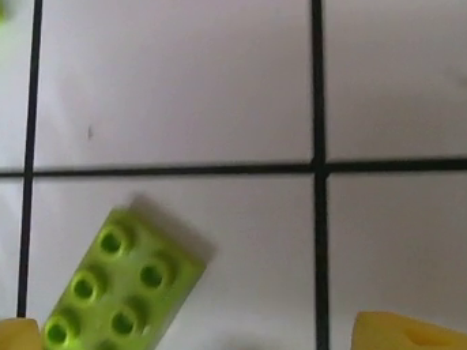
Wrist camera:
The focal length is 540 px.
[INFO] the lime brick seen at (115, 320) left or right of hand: Left
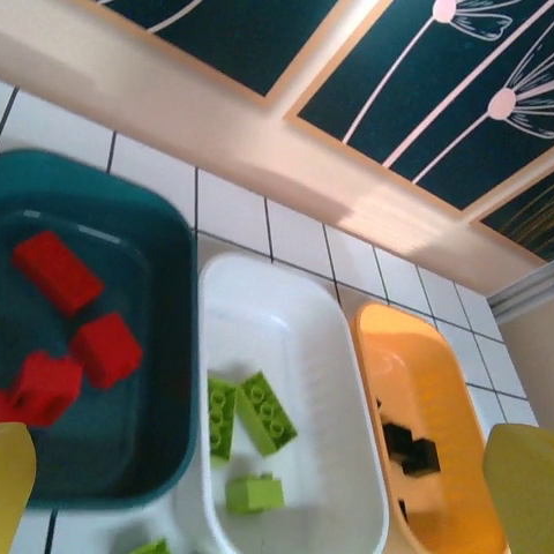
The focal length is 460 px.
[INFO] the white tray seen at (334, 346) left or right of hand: Right
